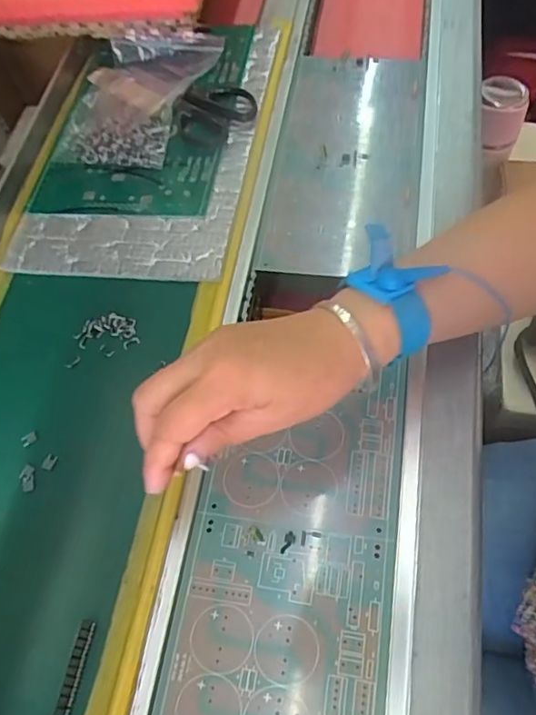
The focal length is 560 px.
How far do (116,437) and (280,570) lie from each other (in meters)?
0.137

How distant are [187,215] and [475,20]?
36.2 cm

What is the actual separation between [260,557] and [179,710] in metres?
0.090

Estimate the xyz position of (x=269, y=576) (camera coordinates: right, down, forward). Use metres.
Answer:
(0.001, 0.130, 0.330)

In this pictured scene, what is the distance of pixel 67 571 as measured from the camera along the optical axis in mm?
338

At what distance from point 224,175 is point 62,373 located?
0.206 metres

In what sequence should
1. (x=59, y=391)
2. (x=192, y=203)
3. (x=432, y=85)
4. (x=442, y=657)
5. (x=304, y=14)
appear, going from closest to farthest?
(x=442, y=657), (x=59, y=391), (x=192, y=203), (x=432, y=85), (x=304, y=14)

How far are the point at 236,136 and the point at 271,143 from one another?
31 millimetres

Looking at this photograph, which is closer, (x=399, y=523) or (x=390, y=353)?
(x=390, y=353)

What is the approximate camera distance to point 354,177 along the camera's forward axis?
0.479 metres

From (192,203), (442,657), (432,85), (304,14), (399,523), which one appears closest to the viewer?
(442,657)

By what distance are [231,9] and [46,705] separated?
32.27 inches

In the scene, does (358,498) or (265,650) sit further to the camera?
(358,498)

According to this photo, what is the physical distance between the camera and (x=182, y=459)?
28.6 cm

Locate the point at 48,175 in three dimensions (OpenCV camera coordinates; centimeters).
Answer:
(-19.0, -15.7, 49.7)

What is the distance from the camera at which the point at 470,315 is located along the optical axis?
1.075 ft

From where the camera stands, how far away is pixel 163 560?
1.090ft

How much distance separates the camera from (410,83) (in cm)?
53.4

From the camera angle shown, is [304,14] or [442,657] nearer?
[442,657]

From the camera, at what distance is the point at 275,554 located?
33.6 cm

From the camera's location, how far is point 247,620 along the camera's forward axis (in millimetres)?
319

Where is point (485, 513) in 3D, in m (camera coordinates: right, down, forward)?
(0.187, 0.134, 0.477)

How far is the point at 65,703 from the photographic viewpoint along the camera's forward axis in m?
0.291
